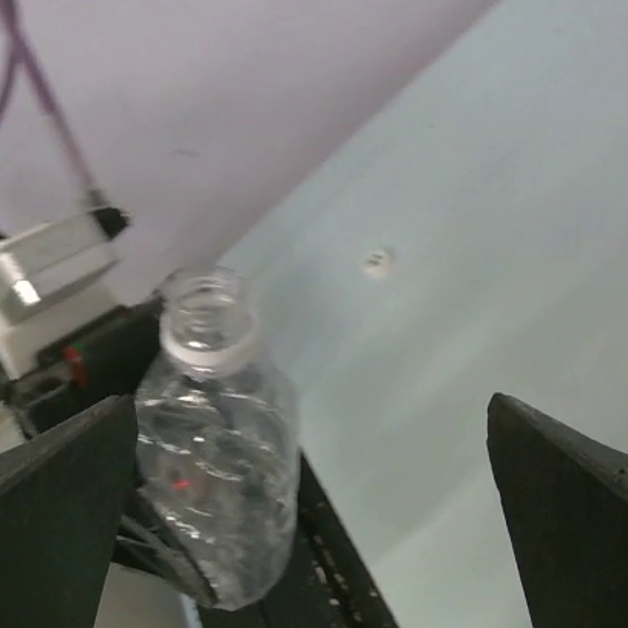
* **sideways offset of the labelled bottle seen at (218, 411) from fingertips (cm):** 3.2 left
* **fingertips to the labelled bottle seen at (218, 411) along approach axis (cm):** 3.0
